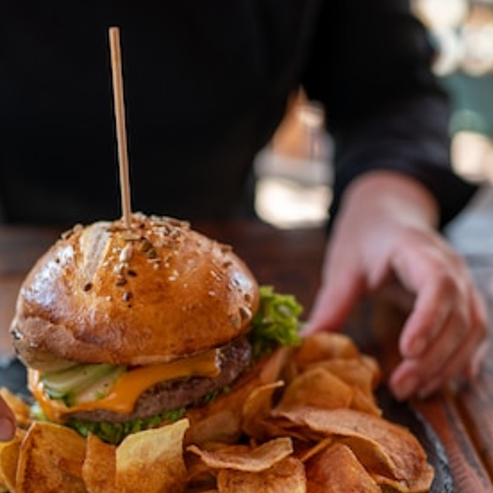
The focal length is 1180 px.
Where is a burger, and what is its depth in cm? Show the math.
Position in the image: (140, 325)
Edge pixels: (15, 347), (293, 300)
Span in pixels = sqrt((293 - 15)^2 + (347 - 300)^2) = 282 px
Actual span ≈ 14.3 cm
Distance from the camera = focal length * actual span / span in pixels = 1180 * 14.3 / 282 = 59.8 cm
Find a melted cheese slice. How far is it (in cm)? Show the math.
Position in the image: (127, 384)
Edge pixels: (38, 404), (217, 365)
Span in pixels = sqrt((217 - 38)^2 + (404 - 365)^2) = 183 px
Actual span ≈ 9.3 cm
Distance from the camera = focal length * actual span / span in pixels = 1180 * 9.3 / 183 = 60.0 cm
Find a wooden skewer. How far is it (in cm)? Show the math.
Position in the image: (120, 120)
Edge pixels: (113, 25), (127, 225)
Span in pixels = sqrt((127 - 113)^2 + (225 - 25)^2) = 200 px
Actual span ≈ 9.8 cm
Distance from the camera = focal length * actual span / span in pixels = 1180 * 9.8 / 200 = 57.8 cm
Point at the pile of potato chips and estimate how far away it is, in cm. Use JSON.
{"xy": [213, 486], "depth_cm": 58.8}
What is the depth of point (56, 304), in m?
0.59
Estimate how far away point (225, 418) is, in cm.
61.7
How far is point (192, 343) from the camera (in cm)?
58.3
